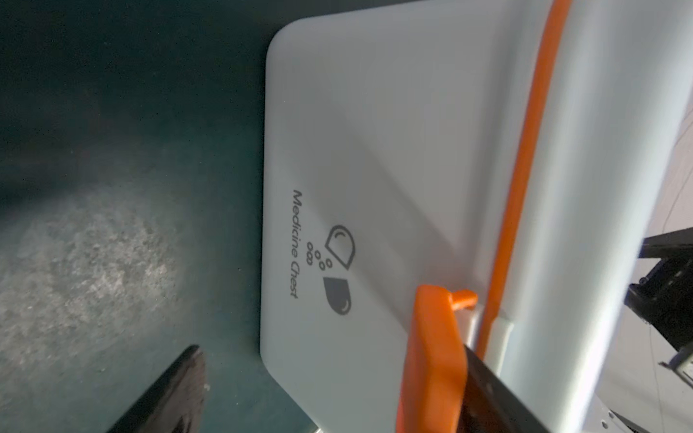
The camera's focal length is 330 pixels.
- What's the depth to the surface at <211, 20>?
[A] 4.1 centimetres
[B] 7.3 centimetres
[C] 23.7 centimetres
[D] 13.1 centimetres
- D
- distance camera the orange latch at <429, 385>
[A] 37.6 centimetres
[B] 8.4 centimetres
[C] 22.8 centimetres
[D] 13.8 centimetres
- B
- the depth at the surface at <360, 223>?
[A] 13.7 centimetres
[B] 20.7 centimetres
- A
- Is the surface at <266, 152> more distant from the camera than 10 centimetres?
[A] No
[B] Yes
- B
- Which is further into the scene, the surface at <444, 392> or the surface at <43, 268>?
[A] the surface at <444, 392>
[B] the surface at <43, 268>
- B
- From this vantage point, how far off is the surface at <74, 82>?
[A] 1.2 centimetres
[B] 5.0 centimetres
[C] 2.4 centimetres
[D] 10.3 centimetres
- D
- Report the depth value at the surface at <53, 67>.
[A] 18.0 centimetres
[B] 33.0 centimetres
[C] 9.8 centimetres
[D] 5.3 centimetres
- C
